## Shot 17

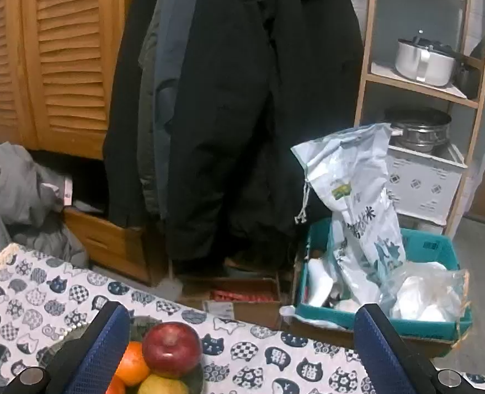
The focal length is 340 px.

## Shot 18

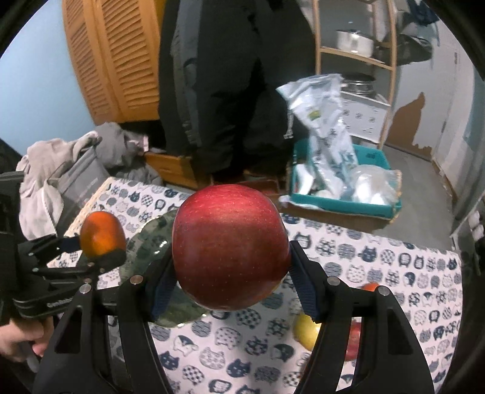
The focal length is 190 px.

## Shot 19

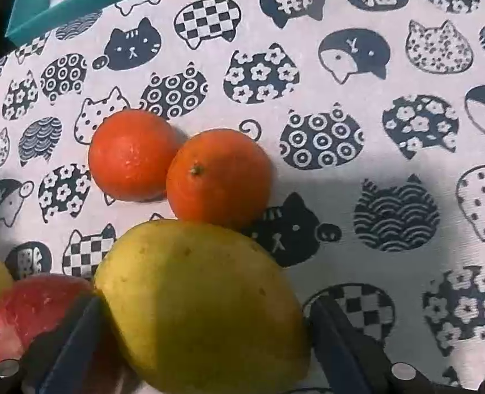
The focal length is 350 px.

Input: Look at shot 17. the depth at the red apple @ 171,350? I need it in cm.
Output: 35.5 centimeters or so.
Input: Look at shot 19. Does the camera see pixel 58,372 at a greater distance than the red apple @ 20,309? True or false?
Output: false
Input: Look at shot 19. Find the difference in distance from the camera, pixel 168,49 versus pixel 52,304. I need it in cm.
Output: Depth difference is 8.5 centimeters.
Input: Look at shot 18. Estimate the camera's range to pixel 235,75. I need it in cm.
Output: 41.6 centimeters, roughly.
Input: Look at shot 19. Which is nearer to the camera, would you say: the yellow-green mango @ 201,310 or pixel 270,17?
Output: The yellow-green mango @ 201,310 sits closer.
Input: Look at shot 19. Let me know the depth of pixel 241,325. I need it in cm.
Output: Maybe 9.9 centimeters.
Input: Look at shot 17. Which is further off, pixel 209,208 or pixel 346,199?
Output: Pixel 209,208 is farther.
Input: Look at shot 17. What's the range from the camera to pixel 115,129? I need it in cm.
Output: It's roughly 70.4 centimeters from the lens.
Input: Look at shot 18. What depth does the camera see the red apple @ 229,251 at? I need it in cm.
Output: That's 8.1 centimeters.
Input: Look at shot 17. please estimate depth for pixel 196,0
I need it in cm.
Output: 55.3 centimeters or so.
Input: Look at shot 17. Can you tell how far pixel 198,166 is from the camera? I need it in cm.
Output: Depth: 61.3 centimeters.
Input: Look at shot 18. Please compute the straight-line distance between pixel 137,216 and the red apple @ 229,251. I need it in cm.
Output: Roughly 46.1 centimeters.
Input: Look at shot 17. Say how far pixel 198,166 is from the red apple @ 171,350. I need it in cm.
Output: Looks like 34.6 centimeters.
